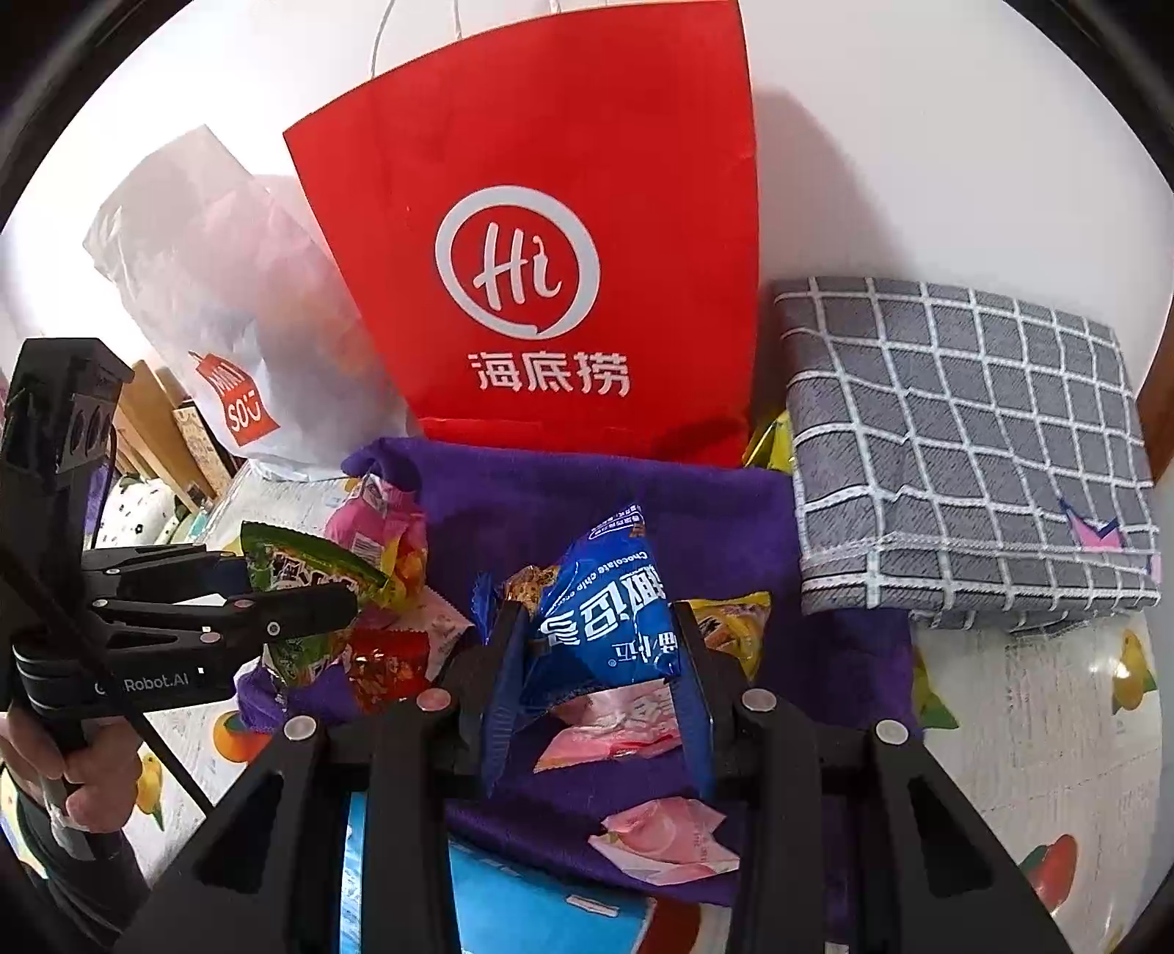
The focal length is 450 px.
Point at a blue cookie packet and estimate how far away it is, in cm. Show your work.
Position in the image: (601, 630)
Opposite edges: (532, 624), (663, 587)
Size in pixels = √((663 - 532)² + (624 - 587)²) = 136 px
True size ≈ 3.4 cm
Distance = focal length · true size / size in pixels = 450 · 3.4 / 136 = 11.2 cm
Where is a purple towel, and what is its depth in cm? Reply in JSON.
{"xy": [503, 511], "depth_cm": 29.2}
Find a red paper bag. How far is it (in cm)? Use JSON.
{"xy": [536, 203], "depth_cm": 16.2}
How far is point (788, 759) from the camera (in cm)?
6.0
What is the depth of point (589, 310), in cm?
20.2
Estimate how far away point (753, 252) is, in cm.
16.3
